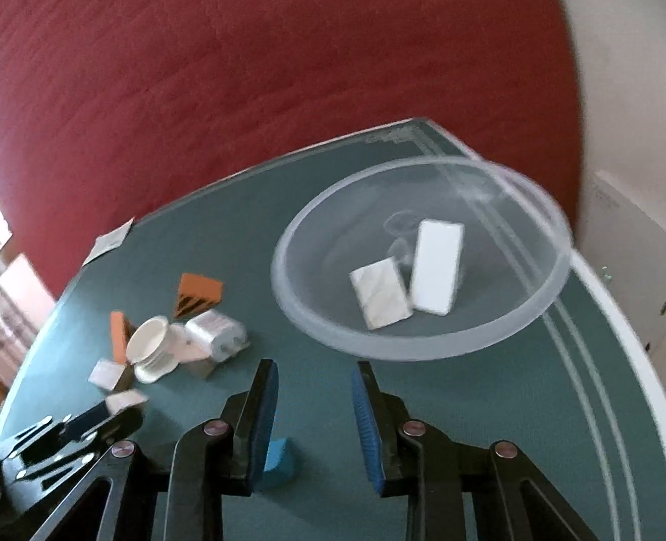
camera-to-spot at pixel (113,229) distance: 63.7 centimetres
range to the spot at pixel (215,54): 45.9 centimetres
the spot at pixel (268,456) camera range: 13.8 centimetres
